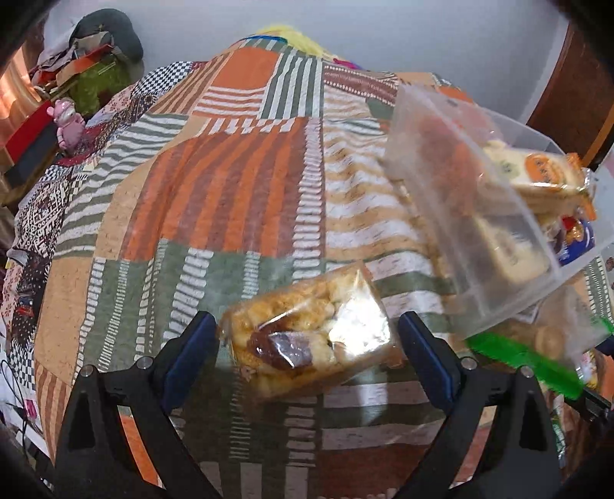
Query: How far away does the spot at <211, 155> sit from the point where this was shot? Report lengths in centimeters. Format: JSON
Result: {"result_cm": 19.4}
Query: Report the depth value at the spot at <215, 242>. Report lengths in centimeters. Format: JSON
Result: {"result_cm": 14.3}
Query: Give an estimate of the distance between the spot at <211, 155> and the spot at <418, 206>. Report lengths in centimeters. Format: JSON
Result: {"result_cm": 18.1}
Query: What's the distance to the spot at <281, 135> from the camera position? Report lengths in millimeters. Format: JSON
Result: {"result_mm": 232}
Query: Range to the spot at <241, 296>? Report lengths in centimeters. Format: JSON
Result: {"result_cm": 12.9}
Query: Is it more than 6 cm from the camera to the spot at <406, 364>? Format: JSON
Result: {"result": true}
